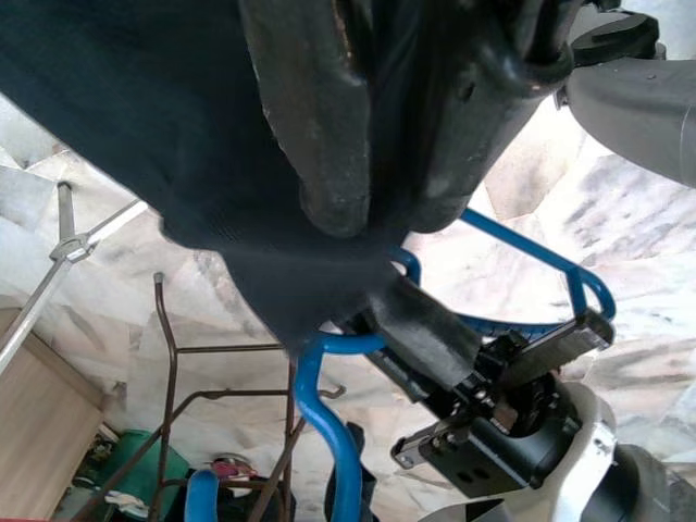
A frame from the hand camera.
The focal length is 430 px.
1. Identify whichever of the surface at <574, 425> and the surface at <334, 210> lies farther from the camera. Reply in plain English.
The surface at <574, 425> sits farther back.
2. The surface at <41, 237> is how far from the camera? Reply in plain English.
The surface at <41, 237> sits about 1175 mm away.
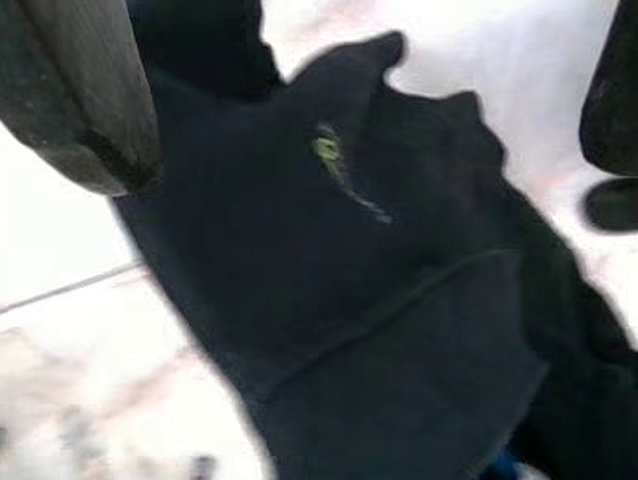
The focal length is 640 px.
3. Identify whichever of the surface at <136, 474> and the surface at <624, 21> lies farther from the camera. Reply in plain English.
The surface at <136, 474> sits farther back.
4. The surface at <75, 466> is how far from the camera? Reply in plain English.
The surface at <75, 466> sits about 1101 mm away.
